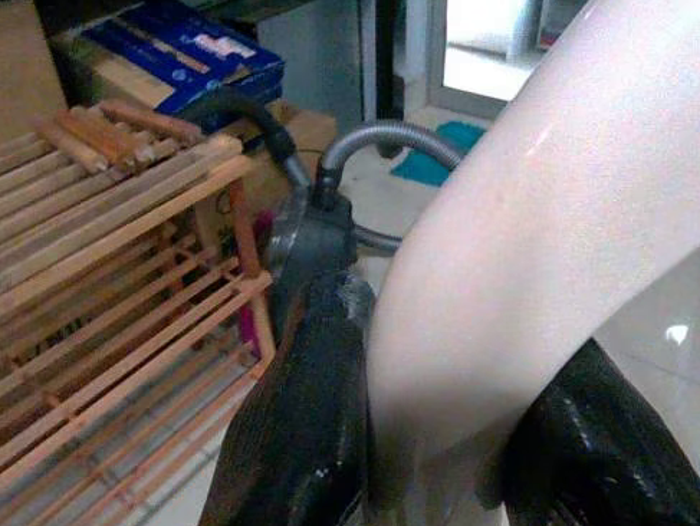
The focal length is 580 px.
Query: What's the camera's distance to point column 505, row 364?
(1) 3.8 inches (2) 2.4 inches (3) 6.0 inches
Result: 2
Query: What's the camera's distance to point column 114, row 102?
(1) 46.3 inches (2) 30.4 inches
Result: 2
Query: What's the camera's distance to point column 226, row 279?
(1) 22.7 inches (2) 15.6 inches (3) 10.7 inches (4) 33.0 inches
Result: 4
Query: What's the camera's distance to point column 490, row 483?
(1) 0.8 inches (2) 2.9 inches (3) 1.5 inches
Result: 2
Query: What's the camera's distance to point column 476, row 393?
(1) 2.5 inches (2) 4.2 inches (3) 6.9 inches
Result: 1
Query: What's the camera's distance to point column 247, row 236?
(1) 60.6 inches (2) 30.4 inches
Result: 2
